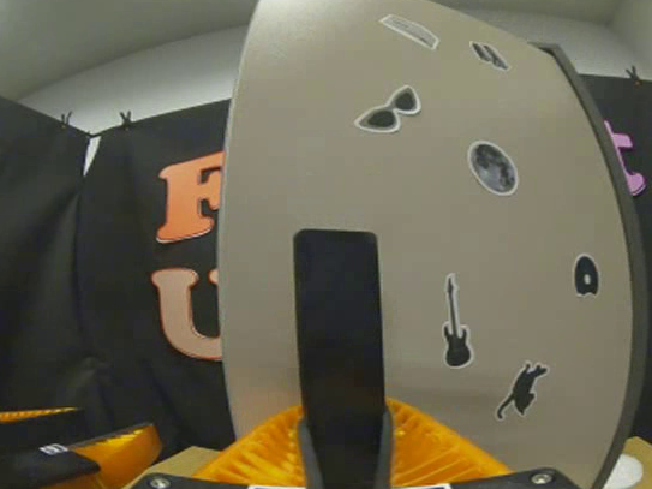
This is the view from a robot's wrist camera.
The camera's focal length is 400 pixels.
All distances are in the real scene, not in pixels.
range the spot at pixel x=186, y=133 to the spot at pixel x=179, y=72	389 mm
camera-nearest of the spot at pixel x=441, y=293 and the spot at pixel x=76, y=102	the spot at pixel x=441, y=293
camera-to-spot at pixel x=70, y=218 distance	366 mm
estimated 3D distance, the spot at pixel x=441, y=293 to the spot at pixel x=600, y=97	299 mm
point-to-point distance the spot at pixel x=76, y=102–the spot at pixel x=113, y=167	504 mm
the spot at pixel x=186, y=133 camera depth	373 mm
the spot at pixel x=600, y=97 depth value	261 mm
